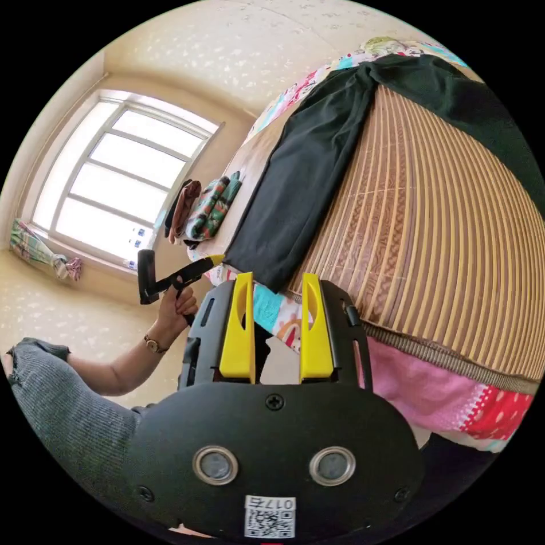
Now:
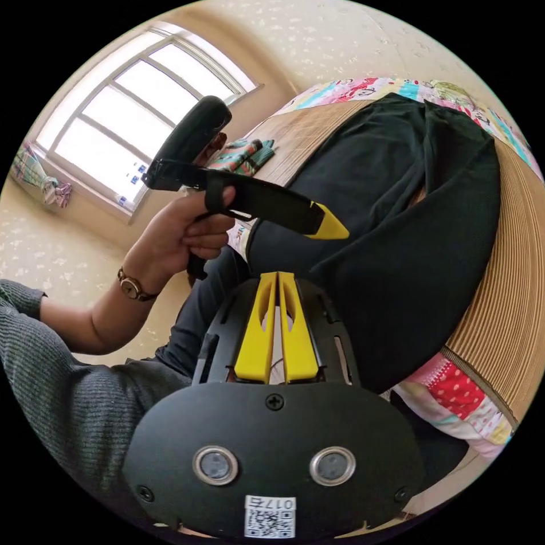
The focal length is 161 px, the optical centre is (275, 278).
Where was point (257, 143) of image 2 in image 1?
[224, 180]
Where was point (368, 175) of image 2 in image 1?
[319, 162]
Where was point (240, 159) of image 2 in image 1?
[212, 200]
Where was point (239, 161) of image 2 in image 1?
[211, 202]
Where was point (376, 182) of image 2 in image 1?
[329, 165]
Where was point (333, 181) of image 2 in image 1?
[287, 186]
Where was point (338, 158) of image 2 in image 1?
[289, 161]
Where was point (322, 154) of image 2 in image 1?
[276, 164]
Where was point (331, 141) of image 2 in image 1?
[282, 148]
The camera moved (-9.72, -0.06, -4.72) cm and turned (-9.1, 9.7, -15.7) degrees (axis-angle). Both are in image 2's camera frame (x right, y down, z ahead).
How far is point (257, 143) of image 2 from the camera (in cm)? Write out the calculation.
Same point in image 1: (224, 180)
Lens distortion: too large to triangulate
Depth ≈ 51.9 cm
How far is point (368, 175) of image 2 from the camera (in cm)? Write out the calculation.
Same point in image 1: (319, 162)
Lens distortion: too large to triangulate
Depth ≈ 26.4 cm
